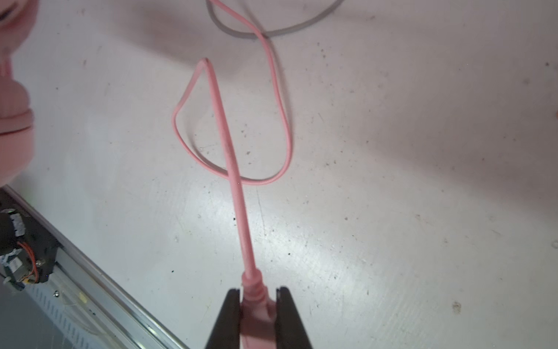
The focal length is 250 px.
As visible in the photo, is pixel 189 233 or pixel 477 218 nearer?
pixel 477 218

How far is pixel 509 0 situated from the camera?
0.554 ft

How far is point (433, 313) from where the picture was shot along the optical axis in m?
0.200

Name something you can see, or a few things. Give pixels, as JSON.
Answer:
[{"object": "pink cable", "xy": [237, 189]}, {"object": "grey cable", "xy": [302, 25]}]

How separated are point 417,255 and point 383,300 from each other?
0.044m

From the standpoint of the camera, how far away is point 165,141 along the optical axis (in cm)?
27.1

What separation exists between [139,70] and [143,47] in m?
0.025

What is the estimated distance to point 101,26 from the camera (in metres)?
0.291

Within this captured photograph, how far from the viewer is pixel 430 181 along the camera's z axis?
0.192 m

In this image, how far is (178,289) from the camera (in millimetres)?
282

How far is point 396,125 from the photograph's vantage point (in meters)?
0.196

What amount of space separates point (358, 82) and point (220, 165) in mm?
147

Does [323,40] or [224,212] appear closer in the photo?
[323,40]

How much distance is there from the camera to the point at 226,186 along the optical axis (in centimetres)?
25.0

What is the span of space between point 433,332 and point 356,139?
0.480ft

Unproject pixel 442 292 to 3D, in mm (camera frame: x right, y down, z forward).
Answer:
(118, 80, 197)

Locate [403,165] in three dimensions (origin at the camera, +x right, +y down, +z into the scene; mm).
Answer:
(93, -7, 197)
